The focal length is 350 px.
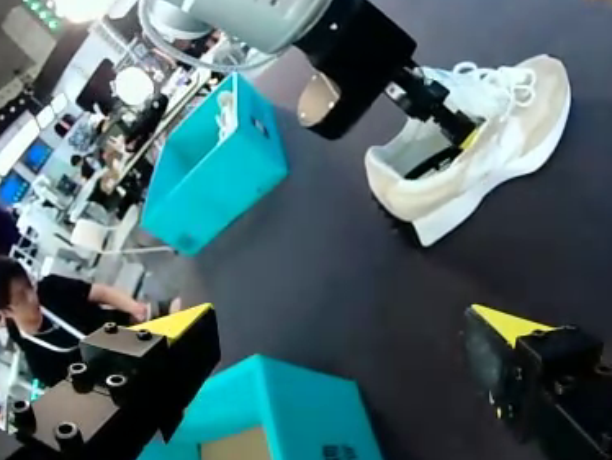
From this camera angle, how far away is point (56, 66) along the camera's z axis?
4.389 m

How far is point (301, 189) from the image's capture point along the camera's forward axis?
60.0cm

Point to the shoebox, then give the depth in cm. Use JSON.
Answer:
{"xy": [311, 452], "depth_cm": 23.2}

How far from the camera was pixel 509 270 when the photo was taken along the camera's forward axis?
29.9 centimetres

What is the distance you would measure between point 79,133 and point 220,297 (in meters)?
5.862

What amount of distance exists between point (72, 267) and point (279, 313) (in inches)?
154.78

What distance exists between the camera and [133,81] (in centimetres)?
387.2

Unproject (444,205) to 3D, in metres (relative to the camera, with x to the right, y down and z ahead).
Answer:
(0.144, -0.023, 0.340)

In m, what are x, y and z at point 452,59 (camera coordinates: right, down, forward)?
(0.251, -0.289, 0.505)

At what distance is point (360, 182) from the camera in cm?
51.0

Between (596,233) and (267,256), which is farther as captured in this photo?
(267,256)

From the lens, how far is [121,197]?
9.460ft

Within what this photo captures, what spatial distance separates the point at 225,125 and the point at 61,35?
19.840 ft

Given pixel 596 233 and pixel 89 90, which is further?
pixel 89 90

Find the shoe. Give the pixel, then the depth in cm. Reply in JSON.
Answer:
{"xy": [486, 156], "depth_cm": 31.0}

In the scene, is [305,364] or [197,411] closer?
[197,411]

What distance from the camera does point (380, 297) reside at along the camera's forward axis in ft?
1.284

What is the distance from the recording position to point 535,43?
0.392m

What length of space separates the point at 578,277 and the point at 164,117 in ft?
7.900
